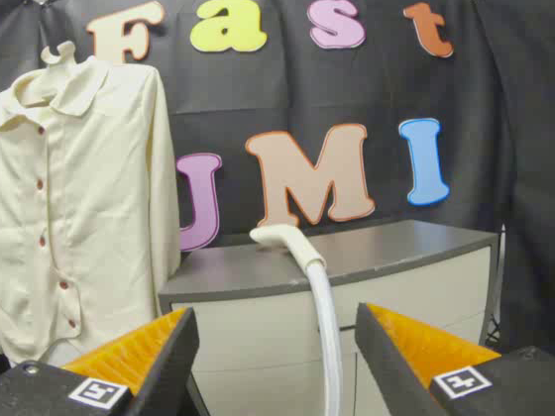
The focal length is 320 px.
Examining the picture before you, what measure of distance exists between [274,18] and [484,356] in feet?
3.56

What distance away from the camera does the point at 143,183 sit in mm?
440

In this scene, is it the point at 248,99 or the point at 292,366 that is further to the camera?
the point at 248,99

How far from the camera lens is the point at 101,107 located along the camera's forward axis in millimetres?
433

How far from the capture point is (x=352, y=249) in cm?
55.5

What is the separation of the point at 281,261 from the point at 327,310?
16.5 cm

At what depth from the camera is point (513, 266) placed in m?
0.90

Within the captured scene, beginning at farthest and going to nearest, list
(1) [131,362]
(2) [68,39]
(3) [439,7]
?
(3) [439,7]
(2) [68,39]
(1) [131,362]

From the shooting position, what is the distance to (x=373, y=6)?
0.89m

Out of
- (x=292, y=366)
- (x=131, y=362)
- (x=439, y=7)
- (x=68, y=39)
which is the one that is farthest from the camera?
(x=439, y=7)

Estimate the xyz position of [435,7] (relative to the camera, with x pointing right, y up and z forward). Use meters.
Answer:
(0.641, 0.892, 0.907)

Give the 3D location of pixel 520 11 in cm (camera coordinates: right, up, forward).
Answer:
(91.8, 79.0, 67.9)

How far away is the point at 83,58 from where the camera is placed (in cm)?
78.7

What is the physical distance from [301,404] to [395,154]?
0.79 meters

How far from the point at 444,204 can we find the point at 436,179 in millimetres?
96

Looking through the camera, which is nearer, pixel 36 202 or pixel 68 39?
pixel 36 202

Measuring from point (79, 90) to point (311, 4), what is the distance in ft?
2.80

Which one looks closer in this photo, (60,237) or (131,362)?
(131,362)

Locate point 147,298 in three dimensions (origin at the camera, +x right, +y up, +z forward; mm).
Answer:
(-185, -154, 416)

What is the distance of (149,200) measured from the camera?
452 mm

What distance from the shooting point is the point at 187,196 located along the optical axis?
87.4 centimetres

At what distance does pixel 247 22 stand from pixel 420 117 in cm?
65.8

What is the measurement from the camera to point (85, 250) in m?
0.42
